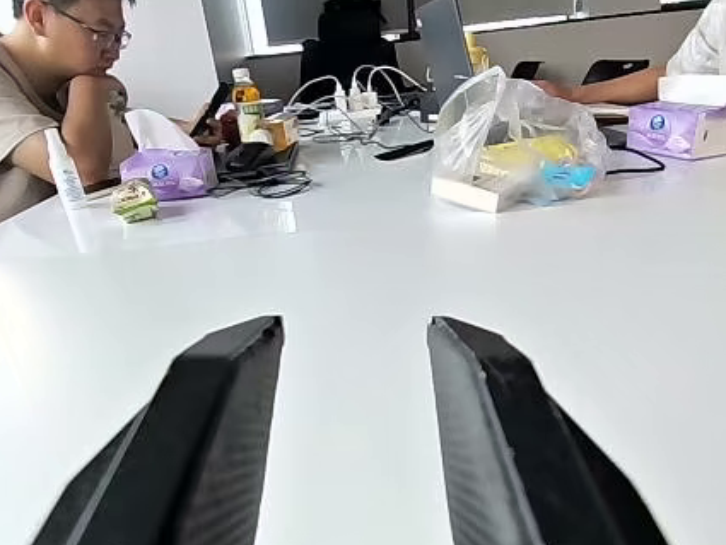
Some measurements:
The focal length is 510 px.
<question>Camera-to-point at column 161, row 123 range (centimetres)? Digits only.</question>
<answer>79.1</answer>
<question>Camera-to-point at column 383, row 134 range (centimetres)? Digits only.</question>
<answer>110.0</answer>
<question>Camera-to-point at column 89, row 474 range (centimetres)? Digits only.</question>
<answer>6.0</answer>
